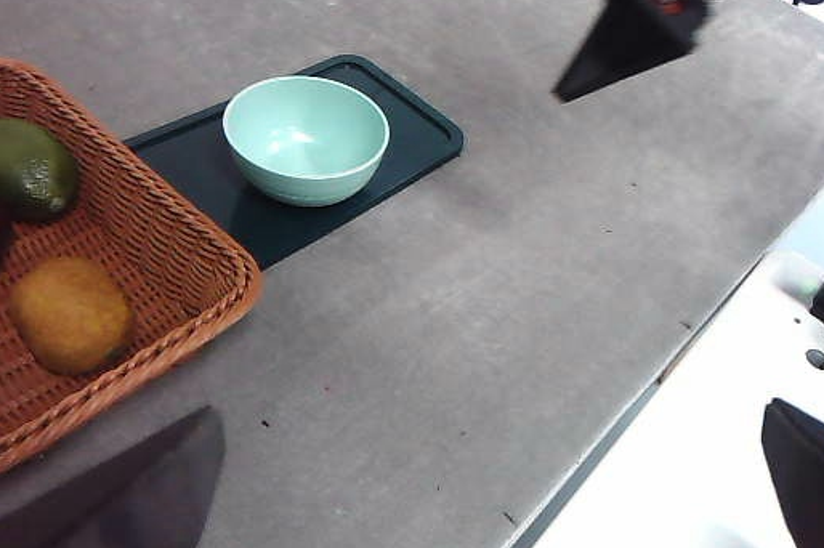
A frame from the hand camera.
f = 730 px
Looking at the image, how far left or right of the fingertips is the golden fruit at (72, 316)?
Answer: left: 23.7 centimetres
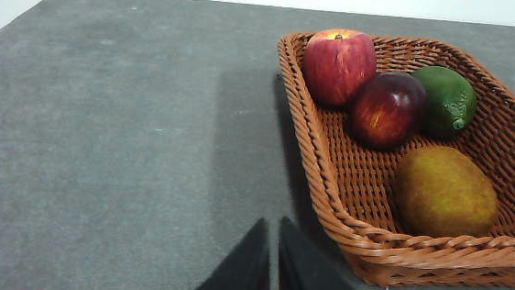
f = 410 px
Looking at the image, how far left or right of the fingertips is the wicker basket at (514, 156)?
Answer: right: 18.4 centimetres
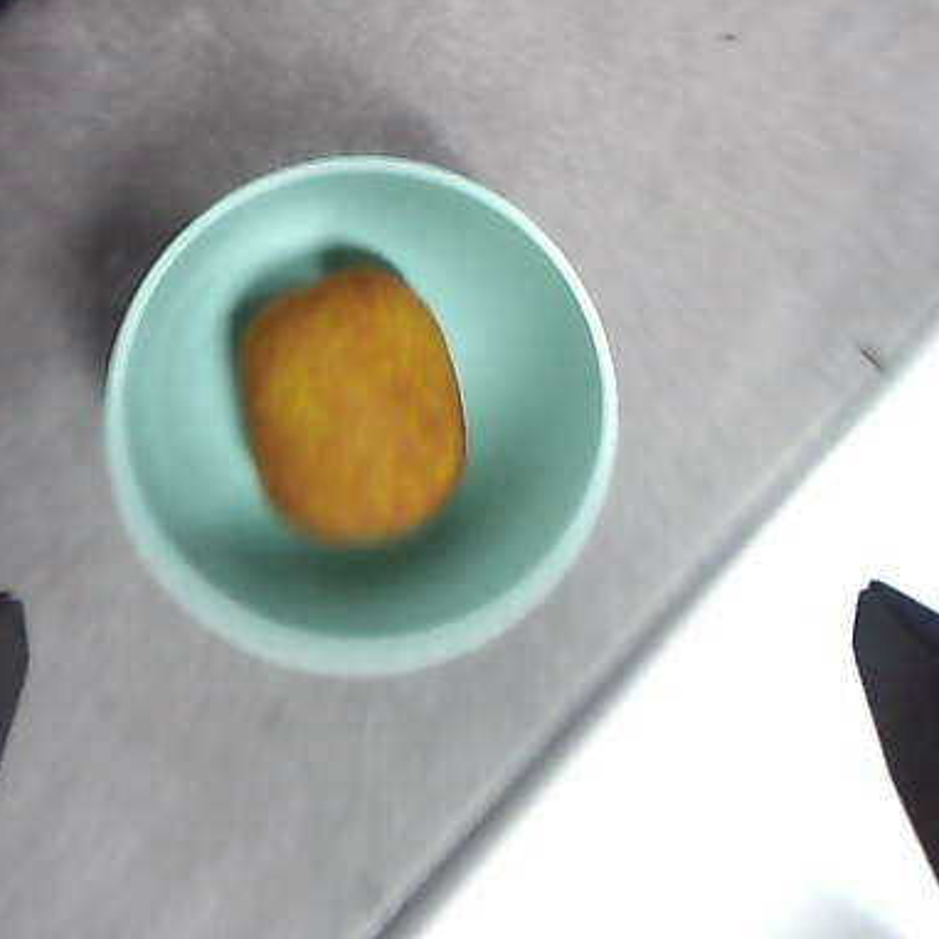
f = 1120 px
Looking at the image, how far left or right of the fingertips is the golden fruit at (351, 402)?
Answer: left: 2.4 centimetres
